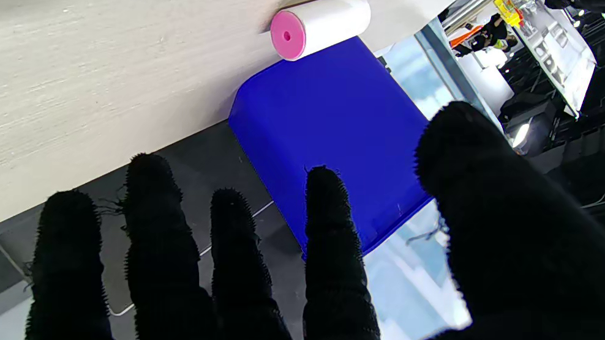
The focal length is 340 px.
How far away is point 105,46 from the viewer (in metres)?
0.187

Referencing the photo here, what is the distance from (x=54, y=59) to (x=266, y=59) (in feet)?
0.794

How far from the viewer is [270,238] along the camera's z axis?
1.747ft

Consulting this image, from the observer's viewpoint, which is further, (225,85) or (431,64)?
(431,64)

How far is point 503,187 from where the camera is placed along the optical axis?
67 mm

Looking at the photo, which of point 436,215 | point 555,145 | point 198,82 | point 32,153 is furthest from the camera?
point 555,145

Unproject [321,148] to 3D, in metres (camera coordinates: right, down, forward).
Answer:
(0.022, -0.025, 0.406)

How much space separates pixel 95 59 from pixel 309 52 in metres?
0.178

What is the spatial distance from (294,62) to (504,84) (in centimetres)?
351.8

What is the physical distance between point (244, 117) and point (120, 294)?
0.274 meters

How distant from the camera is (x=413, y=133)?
1.455ft

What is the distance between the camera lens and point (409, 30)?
2.727ft

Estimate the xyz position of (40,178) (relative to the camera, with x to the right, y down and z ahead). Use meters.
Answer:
(-0.231, 0.007, 0.277)

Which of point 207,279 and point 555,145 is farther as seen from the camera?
point 555,145

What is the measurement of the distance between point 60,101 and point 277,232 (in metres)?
0.383

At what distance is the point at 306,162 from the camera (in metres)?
0.398

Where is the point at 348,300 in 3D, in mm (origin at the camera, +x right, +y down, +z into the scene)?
(16, 46, 118)

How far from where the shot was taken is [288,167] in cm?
41.0

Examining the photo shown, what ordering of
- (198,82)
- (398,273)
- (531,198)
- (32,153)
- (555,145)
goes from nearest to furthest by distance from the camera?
(531,198) → (32,153) → (198,82) → (398,273) → (555,145)

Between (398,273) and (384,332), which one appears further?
(398,273)

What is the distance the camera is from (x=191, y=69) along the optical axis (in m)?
0.283

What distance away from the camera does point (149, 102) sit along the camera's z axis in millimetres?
287

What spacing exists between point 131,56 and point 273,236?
376 millimetres
